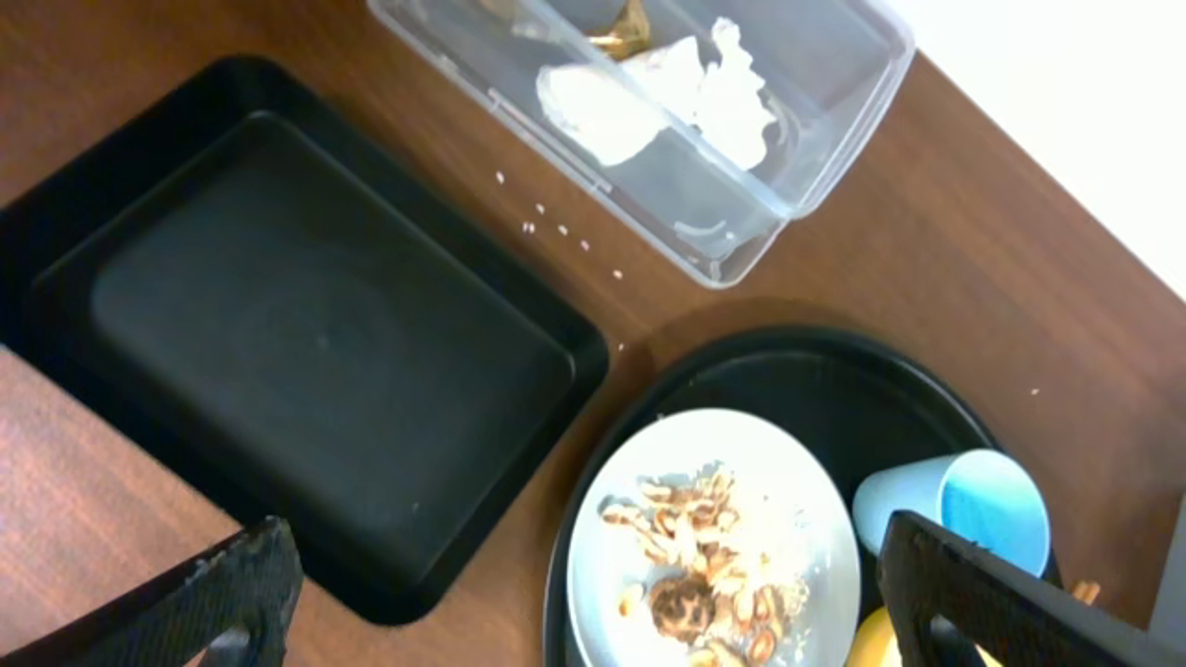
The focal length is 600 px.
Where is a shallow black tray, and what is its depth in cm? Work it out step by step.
Location: (256, 297)
Edges: (78, 159), (517, 491)
Span in the image = sqrt((517 - 78)^2 + (491 - 159)^2) = 550 px
Real span ≈ 27.5 cm
Depth = focal length * real span / span in the image = 600 * 27.5 / 550 = 30.0 cm
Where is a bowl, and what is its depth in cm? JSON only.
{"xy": [697, 443], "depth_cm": 37.1}
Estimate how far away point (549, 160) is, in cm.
40.3
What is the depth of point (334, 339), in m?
0.335
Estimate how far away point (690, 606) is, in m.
0.342
